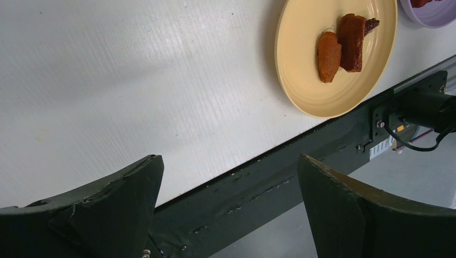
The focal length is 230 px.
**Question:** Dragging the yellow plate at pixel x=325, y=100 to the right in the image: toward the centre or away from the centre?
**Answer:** away from the centre

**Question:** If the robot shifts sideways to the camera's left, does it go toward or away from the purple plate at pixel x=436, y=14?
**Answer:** away from

